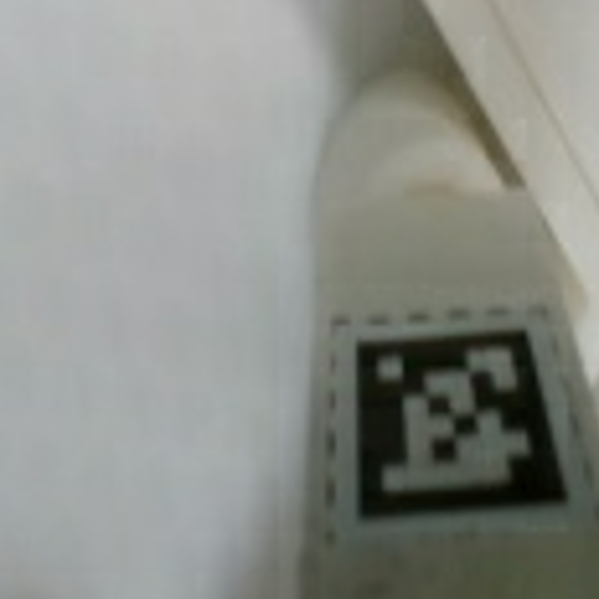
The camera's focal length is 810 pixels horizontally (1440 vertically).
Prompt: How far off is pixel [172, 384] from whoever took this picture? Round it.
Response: 15 centimeters

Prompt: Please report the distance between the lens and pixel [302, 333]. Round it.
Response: 15 centimeters

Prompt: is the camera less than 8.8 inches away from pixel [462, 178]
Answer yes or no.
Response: Yes

